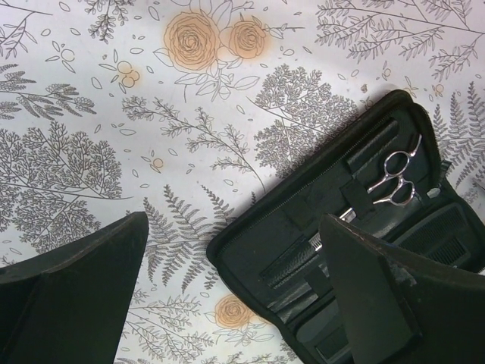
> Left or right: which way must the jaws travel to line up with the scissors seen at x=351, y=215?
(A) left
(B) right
(B) right
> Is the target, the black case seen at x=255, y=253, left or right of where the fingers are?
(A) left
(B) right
(B) right
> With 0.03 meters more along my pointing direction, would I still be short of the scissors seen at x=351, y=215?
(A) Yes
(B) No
(A) Yes
